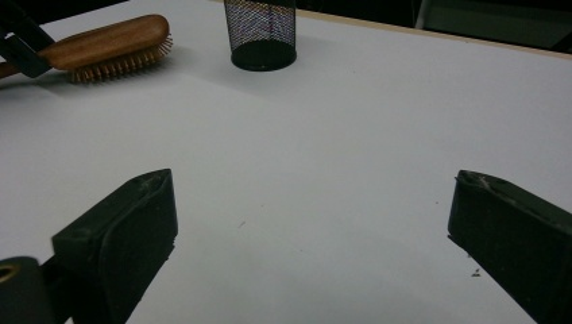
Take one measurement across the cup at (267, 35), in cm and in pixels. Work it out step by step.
Real size ≈ 7.6 cm
Edge pixels: (228, 35), (294, 35)
Apparent size = 294 − 228 = 66 px
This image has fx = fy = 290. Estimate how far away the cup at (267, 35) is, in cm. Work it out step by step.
Distance from the camera = focal length × real size / apparent size = 290 × 7.6 / 66 = 33.4 cm
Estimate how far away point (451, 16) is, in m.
1.475
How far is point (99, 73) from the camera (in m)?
0.326
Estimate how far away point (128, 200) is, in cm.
6.6
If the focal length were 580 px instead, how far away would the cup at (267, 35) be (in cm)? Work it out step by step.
Distance from the camera = focal length × real size / apparent size = 580 × 7.6 / 66 = 66.8 cm
